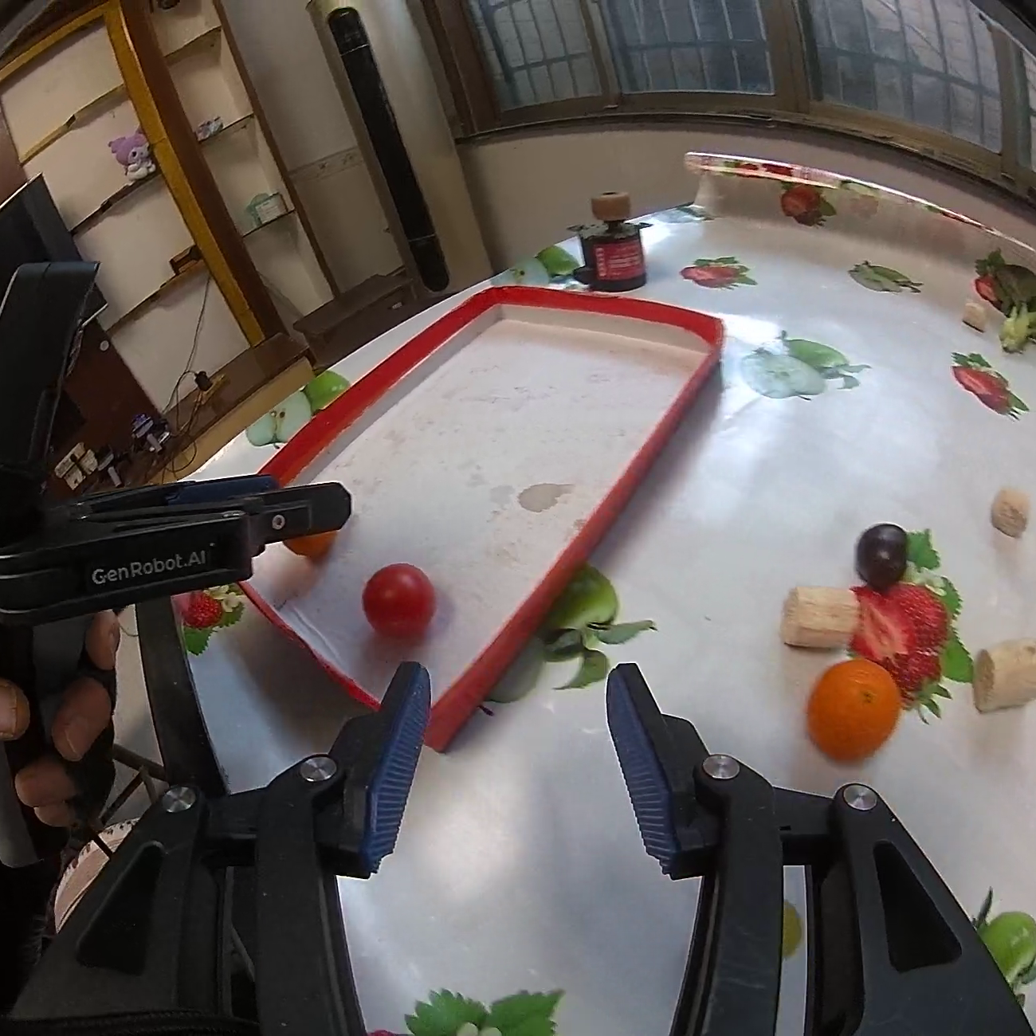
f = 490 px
- In pixel coordinates, is x of the small orange fruit near (853, 706) minus x of the tomato near (398, 598) negative or positive?
= positive
- Suppose the tomato near (398, 598) and the small orange fruit near (853, 706) traded spots. Would the tomato near (398, 598) then be nearer the camera than the small orange fruit near (853, 706)?
= yes
- If I want to set a napkin beside the small orange fruit near (853, 706) on the side facing the tomato near (398, 598), which side of the small orange fruit near (853, 706) is that in the image, right or left?
= left
